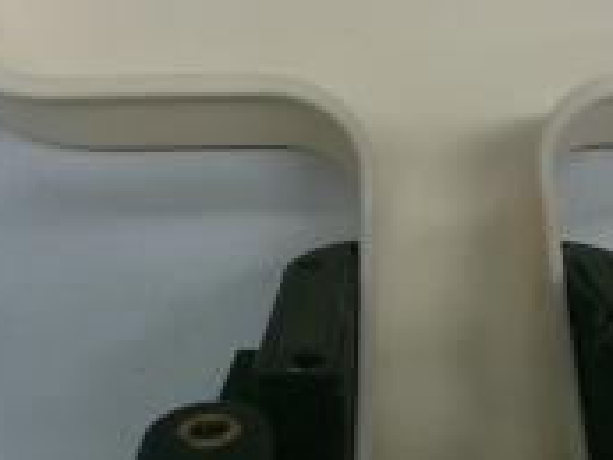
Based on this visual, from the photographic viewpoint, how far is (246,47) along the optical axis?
0.142 m

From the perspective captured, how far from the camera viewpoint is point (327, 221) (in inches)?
4.70

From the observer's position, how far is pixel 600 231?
11.1 cm

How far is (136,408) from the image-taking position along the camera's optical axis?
4.12 inches

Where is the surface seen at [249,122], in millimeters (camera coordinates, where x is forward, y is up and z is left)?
(110, 15, 8)

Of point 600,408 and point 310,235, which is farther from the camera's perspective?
point 310,235

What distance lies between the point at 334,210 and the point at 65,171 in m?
0.044

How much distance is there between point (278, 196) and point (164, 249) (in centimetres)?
1.9

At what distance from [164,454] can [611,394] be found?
45 millimetres

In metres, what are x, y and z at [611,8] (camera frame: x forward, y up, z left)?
(0.140, 0.041, -0.056)

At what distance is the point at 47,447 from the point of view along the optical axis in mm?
103

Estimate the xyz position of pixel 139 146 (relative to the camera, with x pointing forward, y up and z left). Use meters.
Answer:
(0.123, 0.013, 0.025)

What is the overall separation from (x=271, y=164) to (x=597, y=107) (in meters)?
0.050

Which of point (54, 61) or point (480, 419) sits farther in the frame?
point (54, 61)

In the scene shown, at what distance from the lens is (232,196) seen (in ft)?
0.402

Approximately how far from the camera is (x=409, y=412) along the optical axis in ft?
0.325

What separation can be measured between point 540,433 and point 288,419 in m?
0.039

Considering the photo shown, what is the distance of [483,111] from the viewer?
0.130 metres

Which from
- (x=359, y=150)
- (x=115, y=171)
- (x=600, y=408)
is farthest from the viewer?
(x=115, y=171)

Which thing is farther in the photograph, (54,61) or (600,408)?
(54,61)

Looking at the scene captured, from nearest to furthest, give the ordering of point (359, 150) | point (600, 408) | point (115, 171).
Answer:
point (600, 408) → point (359, 150) → point (115, 171)

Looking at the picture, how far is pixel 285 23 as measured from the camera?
0.144 metres
